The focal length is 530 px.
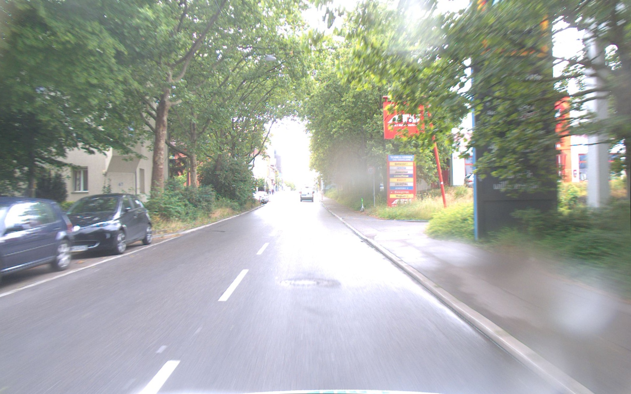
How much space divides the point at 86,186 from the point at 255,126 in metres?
19.7

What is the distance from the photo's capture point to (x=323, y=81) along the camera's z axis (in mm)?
44843

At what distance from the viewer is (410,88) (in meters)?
10.8

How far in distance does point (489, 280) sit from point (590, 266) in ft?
5.43

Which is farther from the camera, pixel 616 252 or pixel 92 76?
pixel 92 76

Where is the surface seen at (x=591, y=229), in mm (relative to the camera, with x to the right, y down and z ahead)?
(4939, 613, 9685)

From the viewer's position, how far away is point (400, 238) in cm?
1706

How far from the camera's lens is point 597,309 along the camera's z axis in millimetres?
6522

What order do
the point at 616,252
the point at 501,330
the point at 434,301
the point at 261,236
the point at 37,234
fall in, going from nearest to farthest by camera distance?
1. the point at 501,330
2. the point at 434,301
3. the point at 616,252
4. the point at 37,234
5. the point at 261,236

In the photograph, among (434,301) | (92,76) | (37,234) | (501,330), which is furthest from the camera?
(92,76)

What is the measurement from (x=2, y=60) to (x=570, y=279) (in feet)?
55.2

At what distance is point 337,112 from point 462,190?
11.5 m

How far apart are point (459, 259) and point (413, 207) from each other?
20.2 meters

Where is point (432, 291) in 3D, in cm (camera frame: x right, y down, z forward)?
(181, 151, 861)

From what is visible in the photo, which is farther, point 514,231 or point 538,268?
point 514,231

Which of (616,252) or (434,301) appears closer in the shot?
(434,301)

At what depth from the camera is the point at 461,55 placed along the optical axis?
8955 millimetres

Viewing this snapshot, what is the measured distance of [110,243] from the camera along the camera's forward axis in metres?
13.1

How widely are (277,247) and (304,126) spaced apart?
44.6 meters

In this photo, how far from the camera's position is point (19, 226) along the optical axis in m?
8.92

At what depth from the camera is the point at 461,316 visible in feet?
23.0

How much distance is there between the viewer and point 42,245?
9.74m

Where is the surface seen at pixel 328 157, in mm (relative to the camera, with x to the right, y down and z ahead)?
(861, -3815, 58213)
